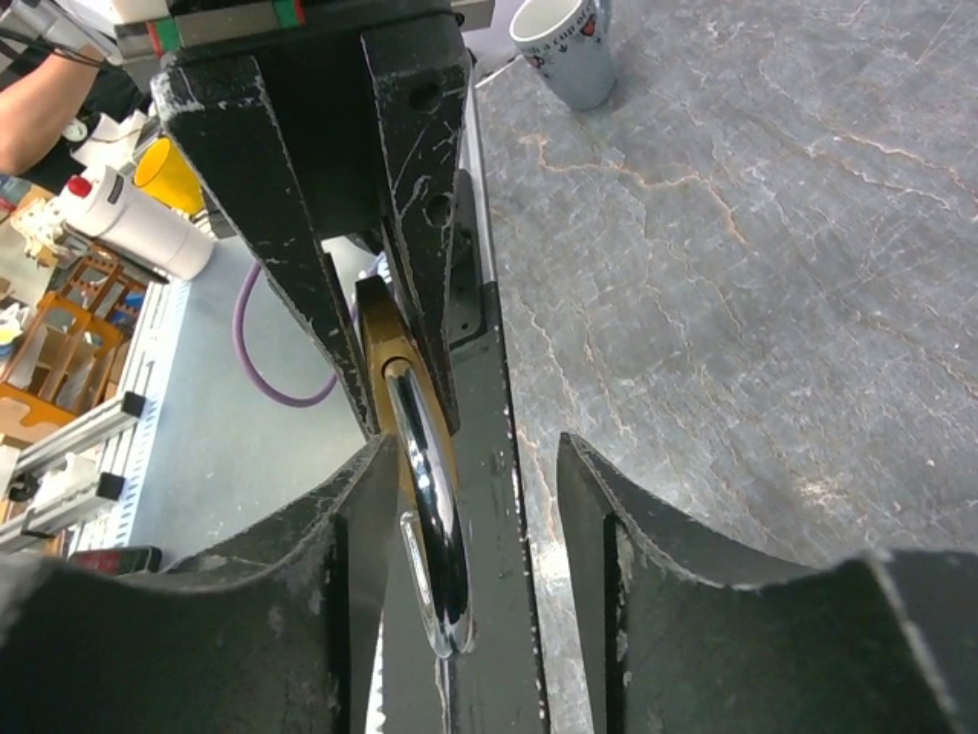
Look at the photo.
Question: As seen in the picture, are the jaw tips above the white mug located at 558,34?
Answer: No

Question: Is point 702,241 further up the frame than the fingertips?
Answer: Yes

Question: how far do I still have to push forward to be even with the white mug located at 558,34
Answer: 16.2 in

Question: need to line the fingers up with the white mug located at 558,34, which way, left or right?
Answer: Right

